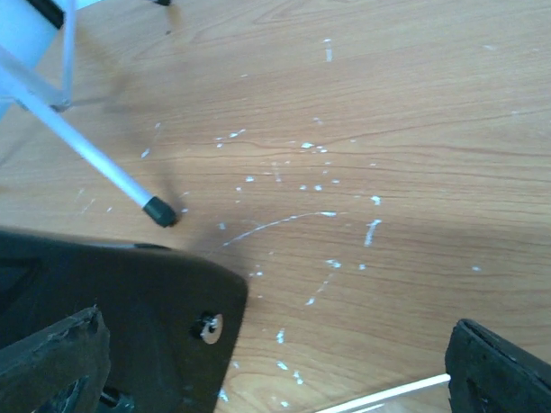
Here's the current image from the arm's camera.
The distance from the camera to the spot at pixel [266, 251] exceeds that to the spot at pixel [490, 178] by 4.5 centimeters.
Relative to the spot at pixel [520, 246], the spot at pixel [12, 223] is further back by 24.6 centimeters.
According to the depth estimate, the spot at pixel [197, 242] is 29.4 centimeters from the camera.
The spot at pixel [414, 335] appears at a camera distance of 19.6 centimeters.
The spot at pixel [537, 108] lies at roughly 22.4 centimeters from the camera.
